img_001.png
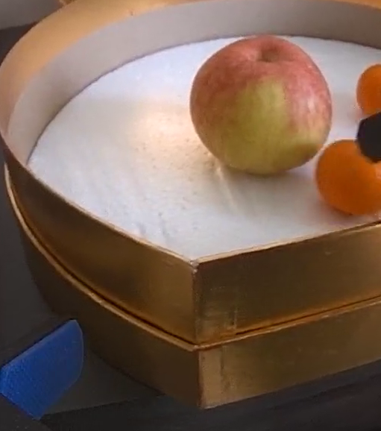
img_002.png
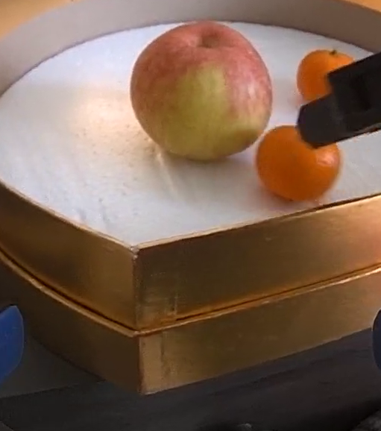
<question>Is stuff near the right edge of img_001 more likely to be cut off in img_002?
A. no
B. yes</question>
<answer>A</answer>
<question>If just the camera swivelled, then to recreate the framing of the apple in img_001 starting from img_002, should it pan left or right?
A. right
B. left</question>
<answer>B</answer>
